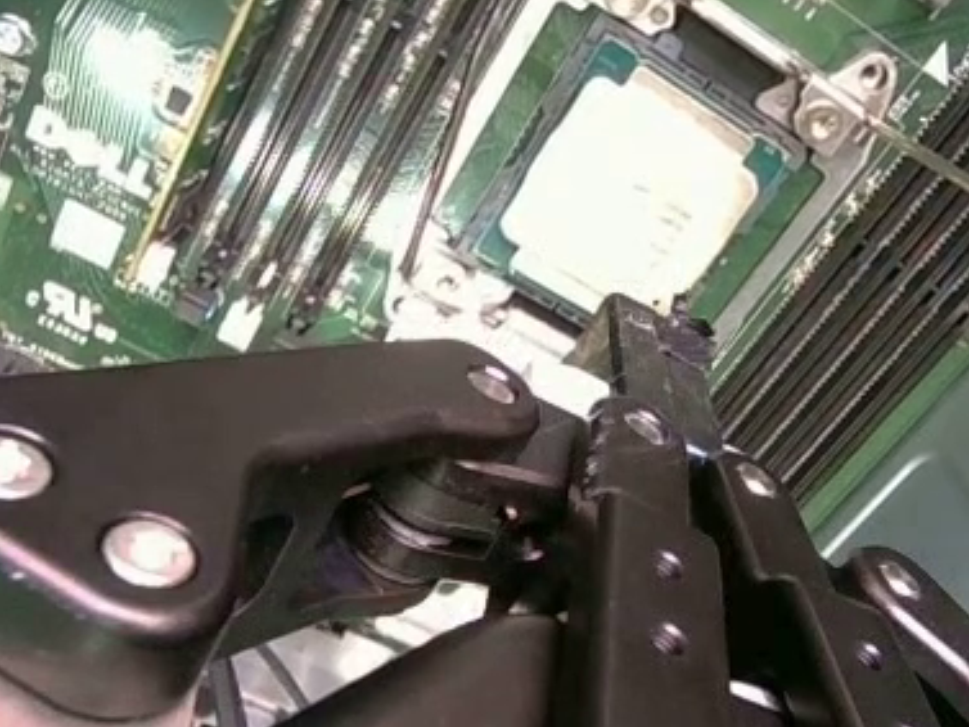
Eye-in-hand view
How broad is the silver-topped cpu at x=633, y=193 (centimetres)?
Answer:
4 cm
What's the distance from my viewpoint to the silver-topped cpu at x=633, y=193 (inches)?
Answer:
8 in
